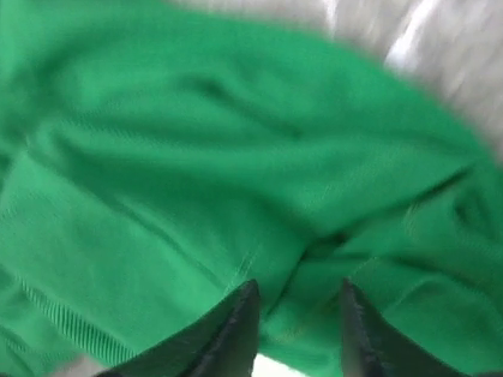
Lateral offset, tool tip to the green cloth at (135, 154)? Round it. Around 0.05 meters to the left.
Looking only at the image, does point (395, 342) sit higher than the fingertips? No.
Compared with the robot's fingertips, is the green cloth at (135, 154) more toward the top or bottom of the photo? The green cloth at (135, 154) is closer to the top edge than the robot's fingertips.
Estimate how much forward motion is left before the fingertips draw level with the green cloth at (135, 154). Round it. 0.04 meters forward.
